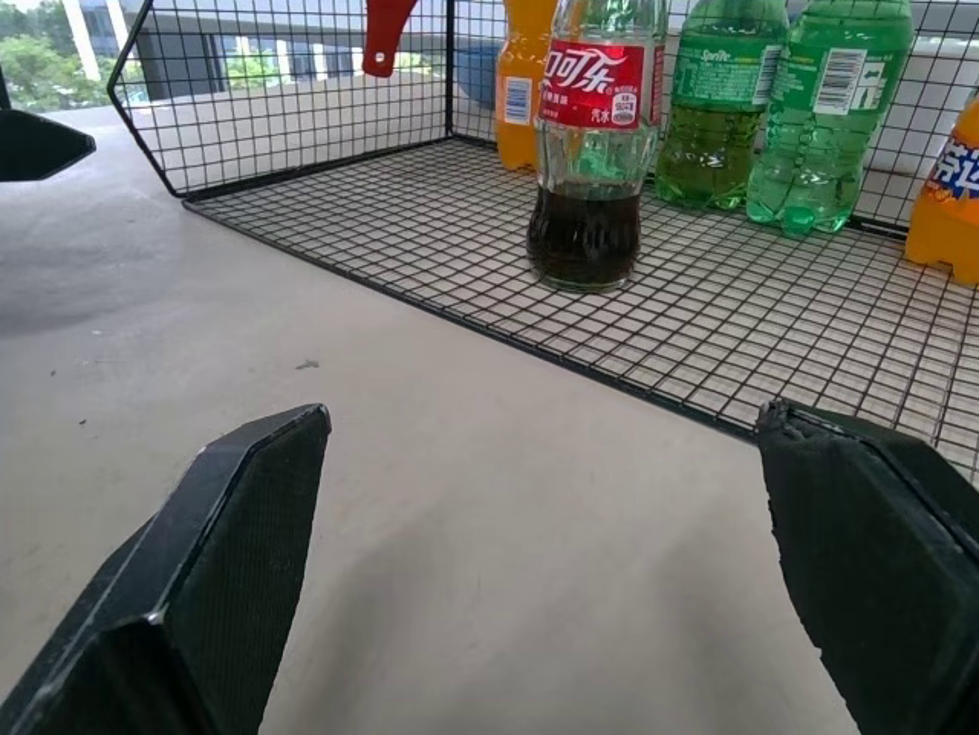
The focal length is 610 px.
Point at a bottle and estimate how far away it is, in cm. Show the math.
Pixel: (589, 153)
Edges: (538, 138), (655, 148)
Size in pixels = √((655 - 538)² + (148 - 138)²) = 117 px
Actual size ≈ 5.3 cm
Depth = focal length · actual size / size in pixels = 610 · 5.3 / 117 = 27.6 cm
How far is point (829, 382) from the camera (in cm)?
24.1
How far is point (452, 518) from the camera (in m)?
0.168
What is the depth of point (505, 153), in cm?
47.5
